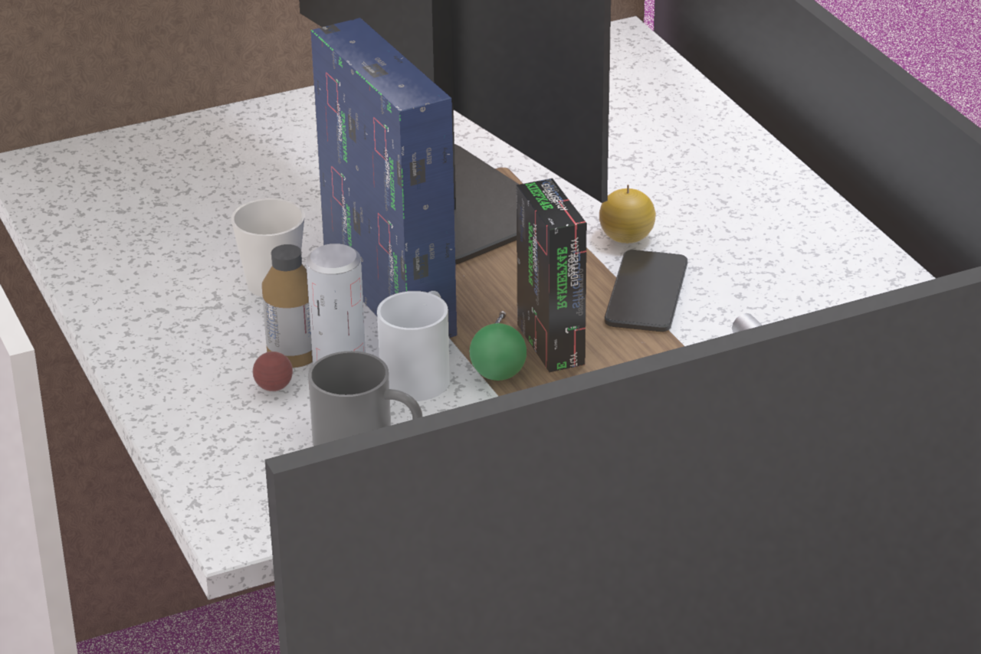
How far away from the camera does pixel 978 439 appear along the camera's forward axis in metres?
2.068

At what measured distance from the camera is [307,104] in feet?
9.389

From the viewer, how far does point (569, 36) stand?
2.343 metres

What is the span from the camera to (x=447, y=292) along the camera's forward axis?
7.889 feet

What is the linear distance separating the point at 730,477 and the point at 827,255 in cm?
65.2

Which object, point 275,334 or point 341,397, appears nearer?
point 341,397

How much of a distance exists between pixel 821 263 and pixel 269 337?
60.4 cm

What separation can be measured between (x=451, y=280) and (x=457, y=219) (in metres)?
0.226

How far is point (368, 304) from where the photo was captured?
2483 millimetres

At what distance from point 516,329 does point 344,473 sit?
681 millimetres

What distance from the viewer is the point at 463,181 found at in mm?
2683

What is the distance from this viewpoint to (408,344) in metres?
2.308

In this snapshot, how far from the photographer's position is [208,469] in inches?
88.85

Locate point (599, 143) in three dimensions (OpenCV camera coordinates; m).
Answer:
(0.108, -0.182, 2.365)

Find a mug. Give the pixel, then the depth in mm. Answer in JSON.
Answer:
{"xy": [415, 343], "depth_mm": 2307}

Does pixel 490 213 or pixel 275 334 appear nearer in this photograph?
pixel 275 334

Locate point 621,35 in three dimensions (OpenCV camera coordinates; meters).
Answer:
(0.165, -0.368, 3.005)

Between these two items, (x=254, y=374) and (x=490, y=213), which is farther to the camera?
(x=490, y=213)

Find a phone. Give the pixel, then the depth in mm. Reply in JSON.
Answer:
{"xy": [646, 290], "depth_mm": 2492}
